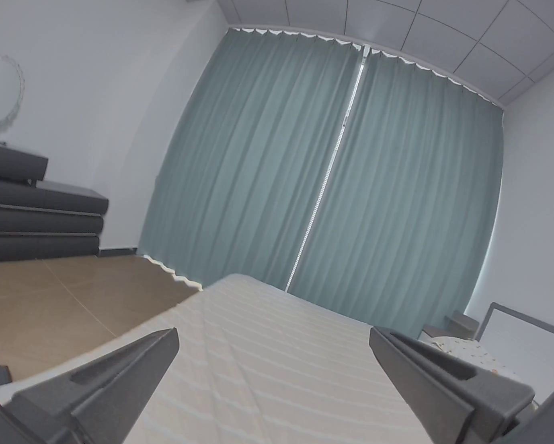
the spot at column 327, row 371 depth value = 65 centimeters
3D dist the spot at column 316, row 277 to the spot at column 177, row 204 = 149 centimeters
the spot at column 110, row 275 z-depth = 136 centimeters
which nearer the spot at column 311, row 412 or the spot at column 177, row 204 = the spot at column 311, row 412
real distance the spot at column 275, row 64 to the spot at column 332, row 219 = 169 centimeters
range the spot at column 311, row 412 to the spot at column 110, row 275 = 170 centimeters
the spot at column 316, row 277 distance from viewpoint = 170 centimeters
